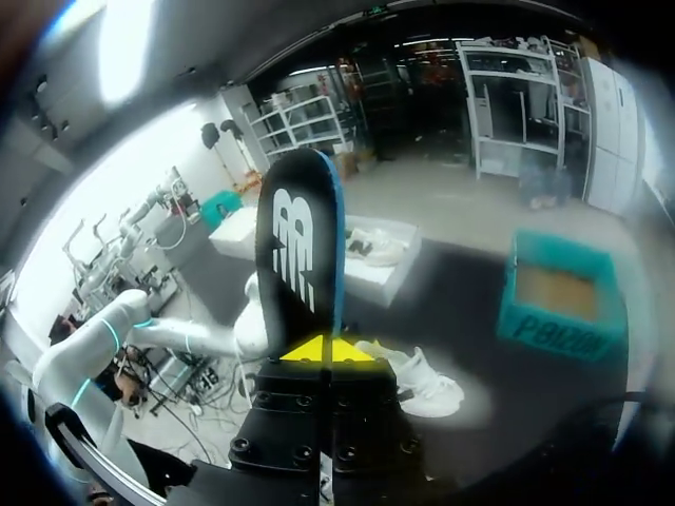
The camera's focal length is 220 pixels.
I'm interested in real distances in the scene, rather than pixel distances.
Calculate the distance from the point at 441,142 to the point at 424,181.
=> Close to 1.56 m.
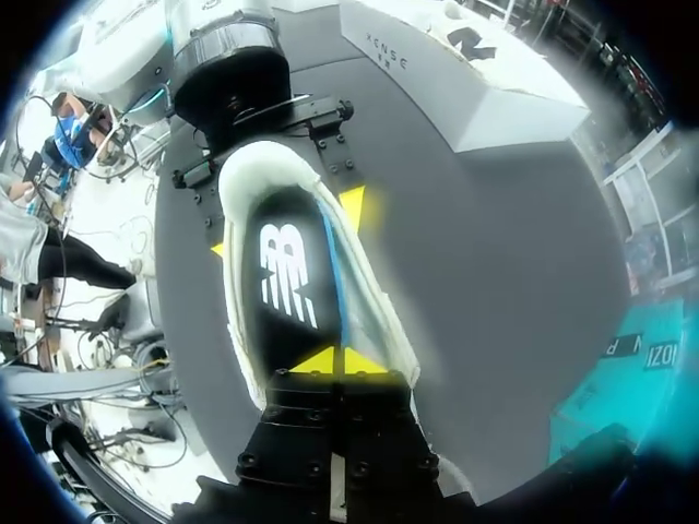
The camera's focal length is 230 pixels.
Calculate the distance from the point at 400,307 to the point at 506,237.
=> Close to 0.13 m.
